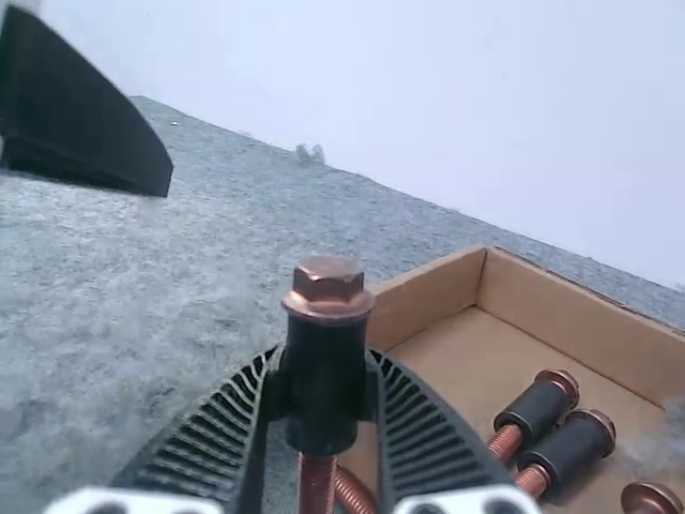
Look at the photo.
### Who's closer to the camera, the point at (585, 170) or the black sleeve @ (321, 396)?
That would be the black sleeve @ (321, 396).

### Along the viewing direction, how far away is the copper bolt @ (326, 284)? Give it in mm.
Somewhere near 104 mm.

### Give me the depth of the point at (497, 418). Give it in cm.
The depth is 20.9 cm.

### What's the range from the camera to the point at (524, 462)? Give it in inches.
Roughly 7.4 in from the viewpoint.

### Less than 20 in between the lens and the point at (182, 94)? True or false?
False

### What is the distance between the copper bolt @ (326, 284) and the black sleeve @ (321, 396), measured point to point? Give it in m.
0.027 m or so.

